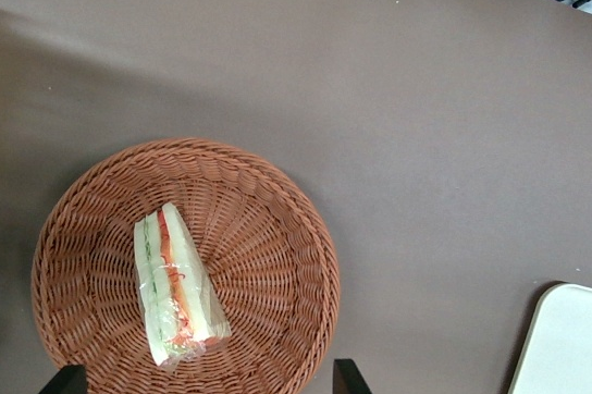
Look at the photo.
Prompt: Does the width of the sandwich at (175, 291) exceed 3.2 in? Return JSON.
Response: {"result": false}

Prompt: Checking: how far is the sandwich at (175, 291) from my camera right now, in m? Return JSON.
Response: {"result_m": 0.356}

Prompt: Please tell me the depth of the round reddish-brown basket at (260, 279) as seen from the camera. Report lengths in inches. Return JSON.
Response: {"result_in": 17.5}

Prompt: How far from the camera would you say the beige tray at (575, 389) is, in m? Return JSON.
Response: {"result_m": 0.482}

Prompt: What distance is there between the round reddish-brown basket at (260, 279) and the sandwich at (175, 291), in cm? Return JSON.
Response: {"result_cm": 11.2}

